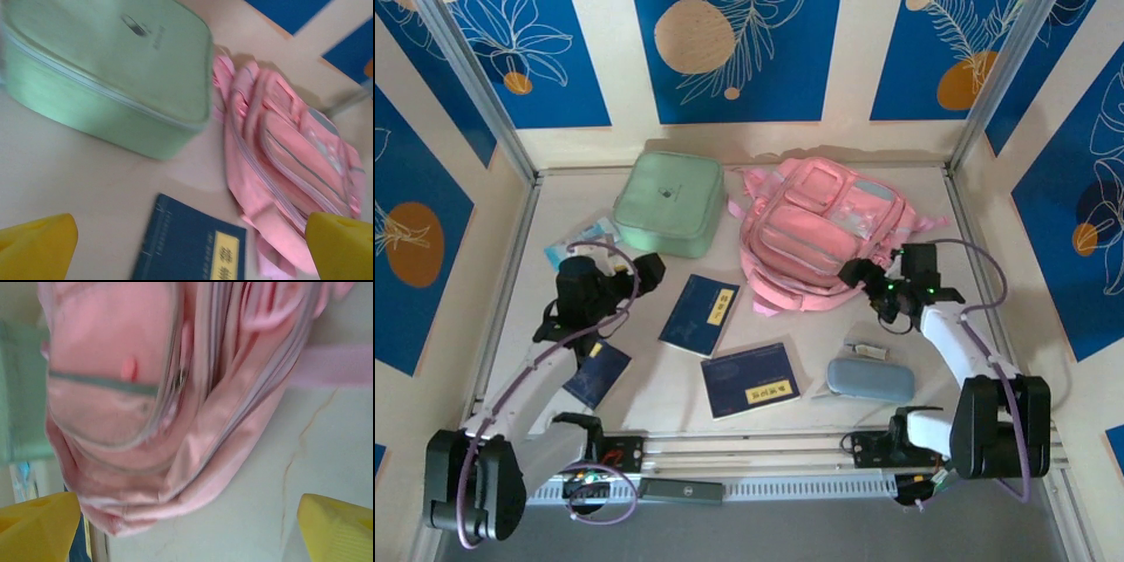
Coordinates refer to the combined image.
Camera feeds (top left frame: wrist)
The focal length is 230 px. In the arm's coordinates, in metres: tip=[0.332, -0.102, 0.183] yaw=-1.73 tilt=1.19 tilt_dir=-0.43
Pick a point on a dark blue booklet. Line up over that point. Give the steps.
Dark blue booklet: pixel (186, 251)
Where the gripper would land: (87, 273)
Offset right in the image ≈ 0.100 m
Offset up in the image ≈ 0.028 m
Image right, in the arm's axes = (cos(yaw), sin(yaw)) = (cos(-1.73), sin(-1.73)) = (-0.159, -0.987)
Image up, in the arm's axes = (-sin(yaw), cos(yaw)) = (0.987, -0.159)
Move = offset right × image right + offset up × image up = 0.100 × (-0.159, -0.987) + 0.028 × (0.987, -0.159) = (0.012, -0.103) m
Target = tip + move = (0.332, -0.102) + (0.012, -0.103) = (0.344, -0.205) m
Length of the move = √(0.012² + (-0.103)²) = 0.104 m
Lined up to begin with (within 0.02 m)? 0.104 ≥ 0.02, so no
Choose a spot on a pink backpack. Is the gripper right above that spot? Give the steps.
Pink backpack: pixel (285, 163)
Where the gripper would land: (87, 273)
Offset right in the image ≈ 0.245 m
Offset up in the image ≈ 0.160 m
Image right, in the arm's axes = (cos(yaw), sin(yaw)) = (cos(-1.73), sin(-1.73)) = (-0.159, -0.987)
Image up, in the arm's axes = (-sin(yaw), cos(yaw)) = (0.987, -0.159)
Move = offset right × image right + offset up × image up = 0.245 × (-0.159, -0.987) + 0.160 × (0.987, -0.159) = (0.119, -0.267) m
Target = tip + move = (0.332, -0.102) + (0.119, -0.267) = (0.451, -0.369) m
Length of the move = √(0.119² + (-0.267)²) = 0.292 m
Lined up (within 0.02 m)? 0.292 ≥ 0.02, so no
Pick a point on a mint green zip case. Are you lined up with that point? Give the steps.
Mint green zip case: pixel (110, 76)
Where the gripper would land: (87, 273)
Offset right in the image ≈ -0.040 m (as if seen from straight overhead; perspective puts the point's pixel right of the landing spot)
Offset up in the image ≈ 0.151 m
Image right, in the arm's axes = (cos(yaw), sin(yaw)) = (cos(-1.73), sin(-1.73)) = (-0.159, -0.987)
Image up, in the arm's axes = (-sin(yaw), cos(yaw)) = (0.987, -0.159)
Move = offset right × image right + offset up × image up = -0.040 × (-0.159, -0.987) + 0.151 × (0.987, -0.159) = (0.155, 0.015) m
Target = tip + move = (0.332, -0.102) + (0.155, 0.015) = (0.487, -0.087) m
Length of the move = √(0.155² + 0.015²) = 0.156 m
Lined up (within 0.02 m)? 0.156 ≥ 0.02, so no
